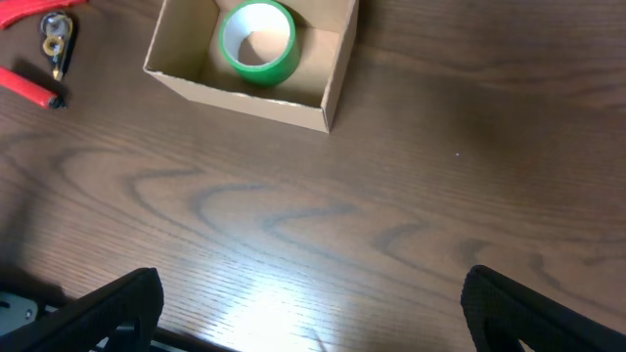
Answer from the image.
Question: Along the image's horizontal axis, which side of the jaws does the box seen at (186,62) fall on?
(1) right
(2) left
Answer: (2) left

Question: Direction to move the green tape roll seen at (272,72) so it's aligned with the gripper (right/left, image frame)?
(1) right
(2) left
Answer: (1) right

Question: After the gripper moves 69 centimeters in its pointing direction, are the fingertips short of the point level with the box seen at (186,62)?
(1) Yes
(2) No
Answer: (2) No

